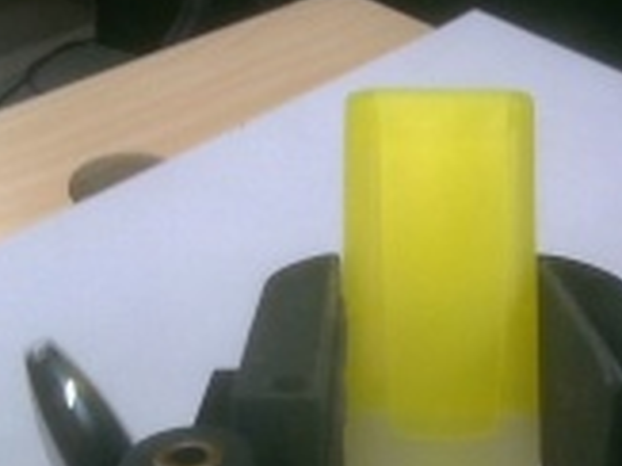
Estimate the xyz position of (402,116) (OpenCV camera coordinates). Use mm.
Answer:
(10, -12, 87)

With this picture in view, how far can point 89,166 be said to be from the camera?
0.37 m

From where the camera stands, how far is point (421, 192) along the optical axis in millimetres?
86

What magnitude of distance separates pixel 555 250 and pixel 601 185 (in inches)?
2.36

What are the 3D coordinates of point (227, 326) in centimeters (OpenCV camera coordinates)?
(-2.7, 3.1, 27.1)

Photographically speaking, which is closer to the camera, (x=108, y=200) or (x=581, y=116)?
(x=108, y=200)

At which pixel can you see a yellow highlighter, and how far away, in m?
(436, 372), 0.085 m

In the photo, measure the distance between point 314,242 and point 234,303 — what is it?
45mm

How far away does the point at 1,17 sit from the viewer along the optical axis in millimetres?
1874

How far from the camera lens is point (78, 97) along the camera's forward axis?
0.41 metres

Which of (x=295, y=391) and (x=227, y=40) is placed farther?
(x=227, y=40)

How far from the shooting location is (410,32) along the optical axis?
1.686 ft

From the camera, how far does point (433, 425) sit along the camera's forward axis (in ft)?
0.28

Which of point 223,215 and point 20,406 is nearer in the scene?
point 20,406

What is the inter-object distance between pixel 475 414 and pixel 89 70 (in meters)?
1.75

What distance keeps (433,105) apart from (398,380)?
2.9cm

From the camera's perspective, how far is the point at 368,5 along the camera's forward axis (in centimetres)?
53.9

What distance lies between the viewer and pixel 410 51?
17.64 inches
